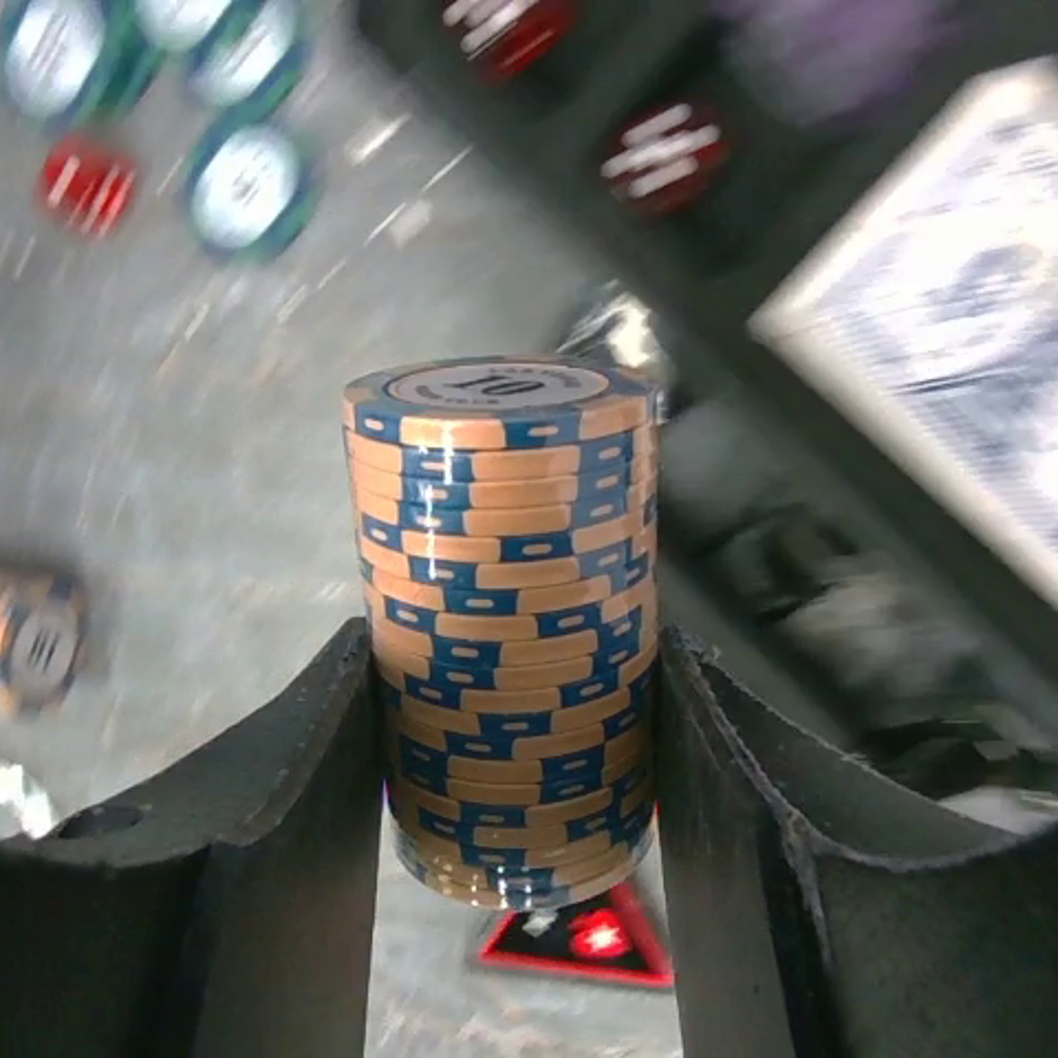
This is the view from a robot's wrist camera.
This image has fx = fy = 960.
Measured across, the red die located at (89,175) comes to 0.028 m.
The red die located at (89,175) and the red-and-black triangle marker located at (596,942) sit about 0.273 m from each other.
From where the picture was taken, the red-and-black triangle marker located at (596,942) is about 0.281 m away.
